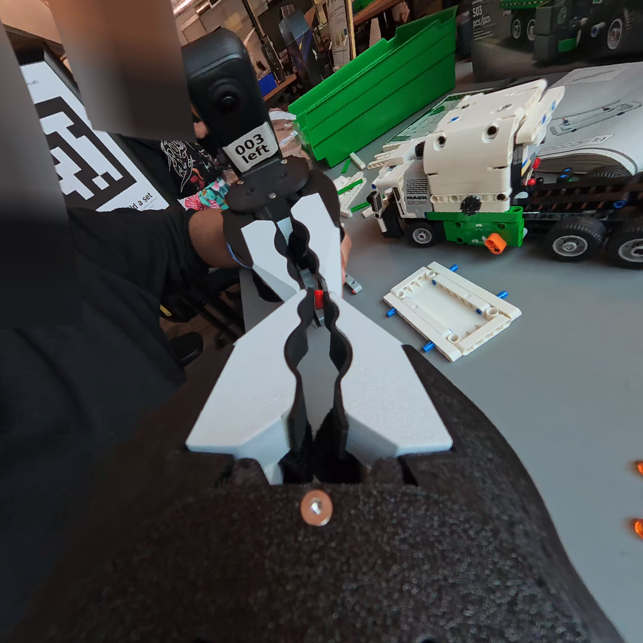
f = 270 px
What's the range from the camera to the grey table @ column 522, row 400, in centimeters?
15.5 centimeters
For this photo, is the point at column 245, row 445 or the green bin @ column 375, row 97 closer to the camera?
the point at column 245, row 445
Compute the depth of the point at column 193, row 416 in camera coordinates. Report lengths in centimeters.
7.1 centimeters
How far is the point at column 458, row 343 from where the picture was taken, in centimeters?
18.5 centimeters
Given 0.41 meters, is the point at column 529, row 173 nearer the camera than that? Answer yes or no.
yes
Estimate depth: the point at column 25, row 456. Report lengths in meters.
0.206 meters
